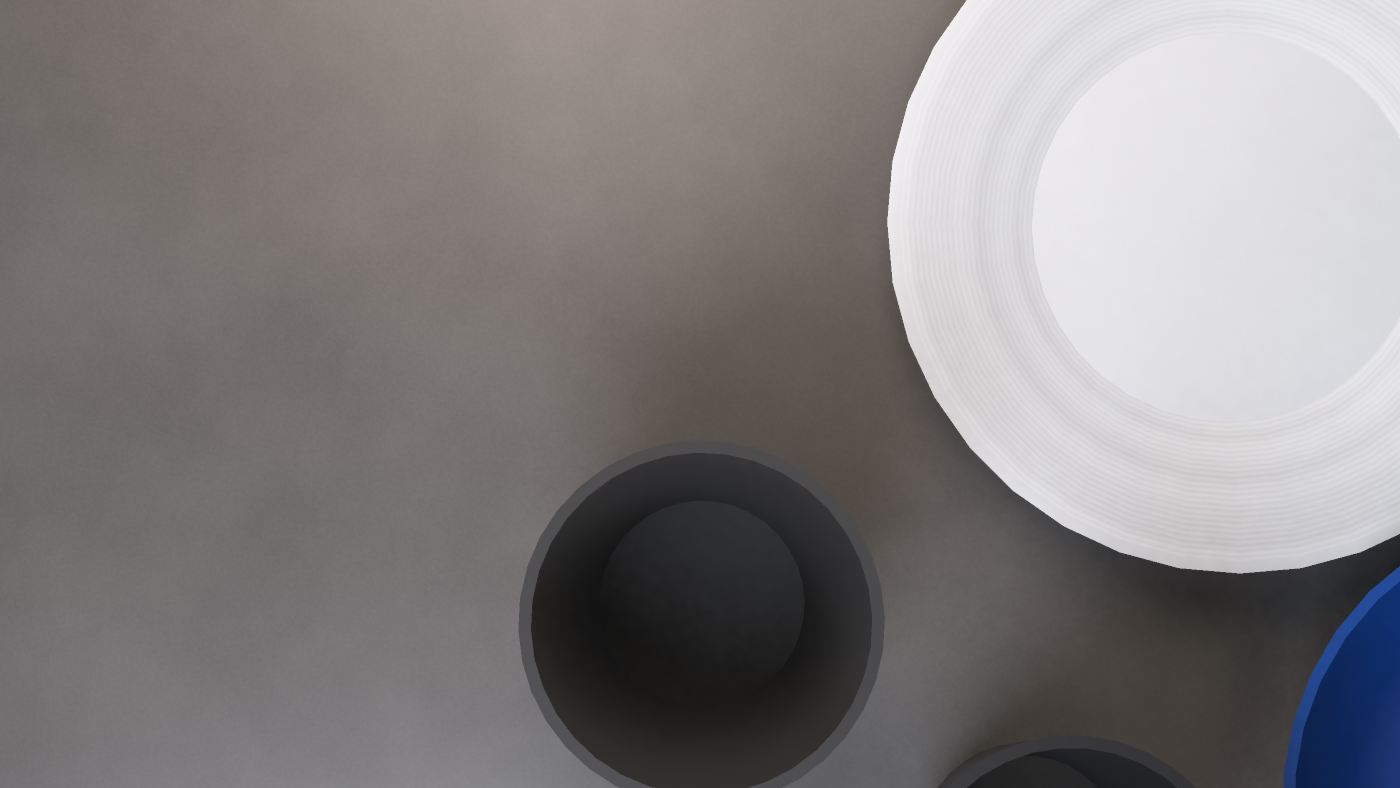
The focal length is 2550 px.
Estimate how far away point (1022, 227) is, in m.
0.687
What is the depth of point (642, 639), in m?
0.686
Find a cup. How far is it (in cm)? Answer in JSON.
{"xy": [701, 620], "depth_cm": 68.6}
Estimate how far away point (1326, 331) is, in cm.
68.7
